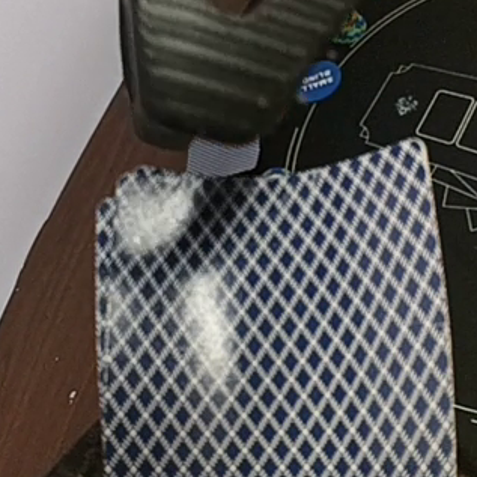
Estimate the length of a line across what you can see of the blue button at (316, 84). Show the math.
Real size ≈ 4.7 cm
Opposite edges: (300, 100), (336, 65)
Size in the image = √((336 - 300)² + (100 - 65)²) = 50 px
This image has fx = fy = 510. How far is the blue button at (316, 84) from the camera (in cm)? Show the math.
Depth = focal length · real size / size in the image = 510 · 4.7 / 50 = 47.9 cm
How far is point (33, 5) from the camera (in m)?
0.543
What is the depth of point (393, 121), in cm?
39.9
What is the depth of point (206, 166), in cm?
47.9
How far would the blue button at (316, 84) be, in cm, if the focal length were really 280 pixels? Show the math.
Depth = focal length · real size / size in the image = 280 · 4.7 / 50 = 26.3 cm
